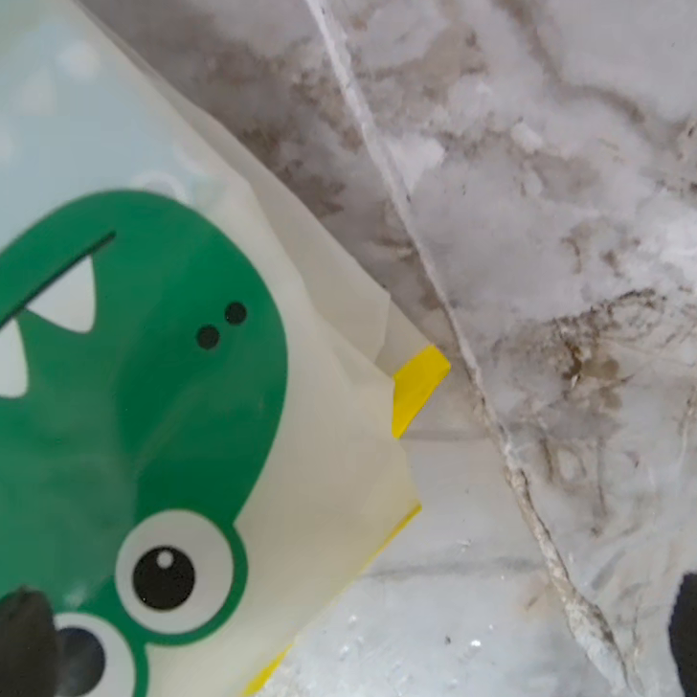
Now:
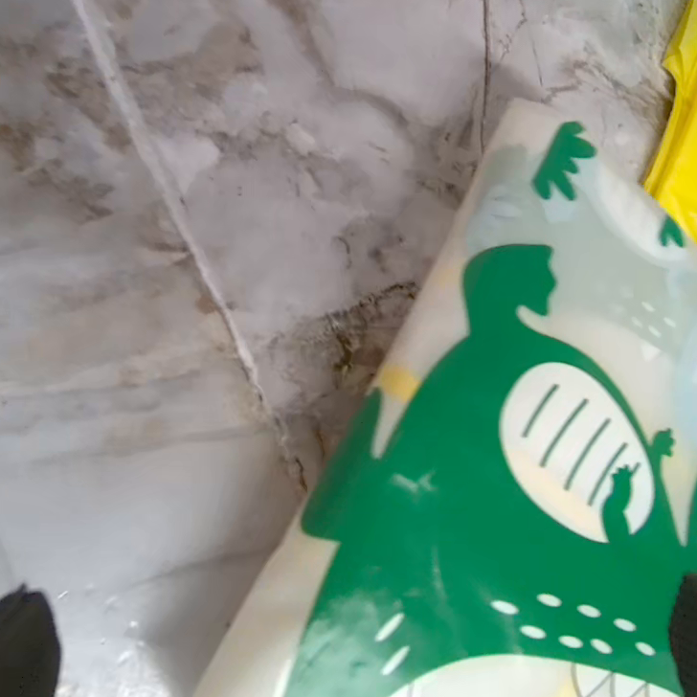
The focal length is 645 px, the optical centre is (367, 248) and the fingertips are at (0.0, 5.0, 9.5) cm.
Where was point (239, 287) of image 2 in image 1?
[463, 285]
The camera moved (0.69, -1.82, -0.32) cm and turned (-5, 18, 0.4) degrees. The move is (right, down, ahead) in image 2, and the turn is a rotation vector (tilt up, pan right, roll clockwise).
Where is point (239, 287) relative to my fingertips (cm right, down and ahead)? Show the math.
In image 1: (463, 285)
Lens distortion: small
Corrected for the turn = (463, 285) rotated by (5, -18, -0.4) degrees = (259, 228)
Shift in y = 228 - 287 = -59 px
Pixels from centre = 228 - 248 = -20 px
Depth = (focal length × move down - pixels from centre × move ahead) / shift = (645 × (-1.82) - (-20) × (-0.32)) / (-59) = (-1173.9 - 6.4) / (-59) = -1180.3 / (-59) = 20.0 cm
Right of the camera = (x - centre x) × depth / focal length = (239 - 367) × 20.0 / 645 = -4.0 cm
Down from the camera = (y - centre y) × depth / focal length = (287 - 248) × 20.0 / 645 = 1.2 cm
Offset = (right, down, depth) - fingertips = (-4.0, 1.2, 20.0) - (0.0, 5.0, 9.5) = (-4.0, -3.8, 10.5) cm
Between the fingers? no
